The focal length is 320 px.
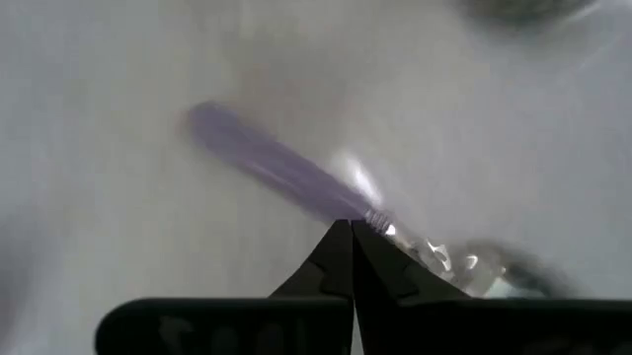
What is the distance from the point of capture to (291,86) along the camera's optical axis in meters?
0.14

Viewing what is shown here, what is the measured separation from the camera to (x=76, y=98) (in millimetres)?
140

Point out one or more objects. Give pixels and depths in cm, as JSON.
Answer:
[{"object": "lilac-handled spoon", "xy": [267, 162], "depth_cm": 13.0}]

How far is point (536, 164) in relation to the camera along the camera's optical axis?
128mm

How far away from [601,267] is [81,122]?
8.45 inches

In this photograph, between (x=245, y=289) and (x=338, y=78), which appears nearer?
(x=245, y=289)

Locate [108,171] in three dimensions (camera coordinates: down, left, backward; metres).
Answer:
(-0.003, 0.087, -0.130)

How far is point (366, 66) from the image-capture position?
0.467 feet

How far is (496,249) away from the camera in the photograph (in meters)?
0.12

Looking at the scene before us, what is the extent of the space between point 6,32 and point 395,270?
204 mm

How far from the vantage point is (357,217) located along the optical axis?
0.12 metres

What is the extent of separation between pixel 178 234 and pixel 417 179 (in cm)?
9.5

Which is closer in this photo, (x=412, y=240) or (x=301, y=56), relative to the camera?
(x=412, y=240)

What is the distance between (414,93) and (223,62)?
0.09 meters

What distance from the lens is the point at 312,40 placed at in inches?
5.77

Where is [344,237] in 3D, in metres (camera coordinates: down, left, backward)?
(0.016, -0.006, -0.090)

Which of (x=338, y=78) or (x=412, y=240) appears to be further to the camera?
(x=338, y=78)

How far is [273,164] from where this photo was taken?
0.426 feet
